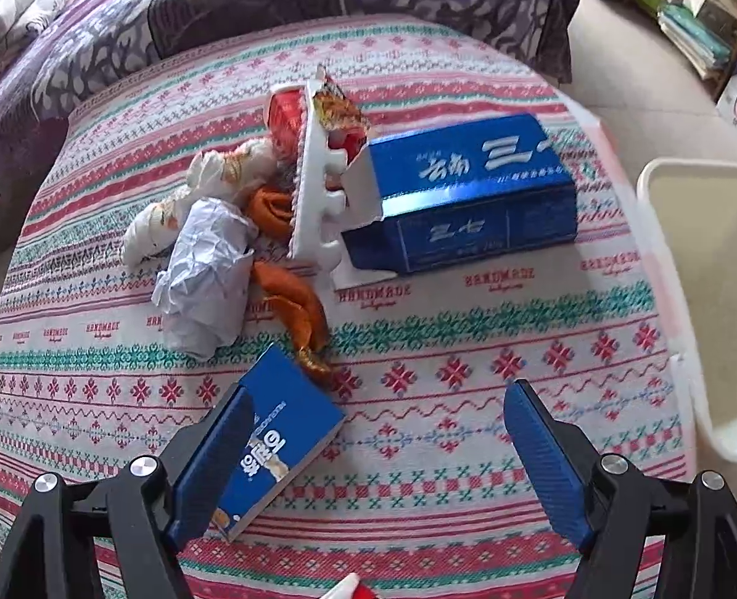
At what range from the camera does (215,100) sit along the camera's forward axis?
29.4 centimetres

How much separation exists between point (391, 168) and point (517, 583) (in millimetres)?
228

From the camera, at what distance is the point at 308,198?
0.187 metres

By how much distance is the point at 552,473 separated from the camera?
0.078 meters

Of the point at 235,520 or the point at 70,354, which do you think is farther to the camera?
the point at 70,354

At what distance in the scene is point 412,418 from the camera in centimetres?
18.2

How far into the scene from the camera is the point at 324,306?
0.699ft

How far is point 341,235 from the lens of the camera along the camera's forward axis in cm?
19.7

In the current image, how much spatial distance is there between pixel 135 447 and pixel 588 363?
27.4cm

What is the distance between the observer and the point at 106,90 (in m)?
0.377

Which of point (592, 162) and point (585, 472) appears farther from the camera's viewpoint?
point (592, 162)

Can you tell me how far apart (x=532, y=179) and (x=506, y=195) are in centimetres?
1.9

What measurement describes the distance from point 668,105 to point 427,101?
0.705 meters

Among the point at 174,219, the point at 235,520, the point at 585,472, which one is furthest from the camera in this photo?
the point at 174,219

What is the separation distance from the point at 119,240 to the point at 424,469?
28.3cm

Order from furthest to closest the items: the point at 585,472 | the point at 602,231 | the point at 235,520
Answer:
the point at 602,231 → the point at 235,520 → the point at 585,472

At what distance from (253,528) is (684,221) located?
0.393 metres

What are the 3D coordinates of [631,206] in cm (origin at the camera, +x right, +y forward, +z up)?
(17.2, 19.9, 6.0)

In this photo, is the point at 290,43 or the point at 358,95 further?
the point at 290,43

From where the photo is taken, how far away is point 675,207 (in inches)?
9.09

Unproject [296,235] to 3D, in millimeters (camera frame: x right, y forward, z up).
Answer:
(-35, 182, 31)

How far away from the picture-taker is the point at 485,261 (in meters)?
0.205

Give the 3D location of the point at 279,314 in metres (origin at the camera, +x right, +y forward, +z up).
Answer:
(-0.049, 0.204, -0.008)
